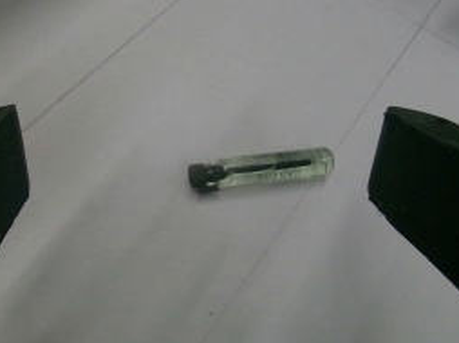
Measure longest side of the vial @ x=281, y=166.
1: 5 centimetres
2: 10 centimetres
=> 1
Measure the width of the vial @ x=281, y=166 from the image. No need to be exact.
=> 1 centimetre
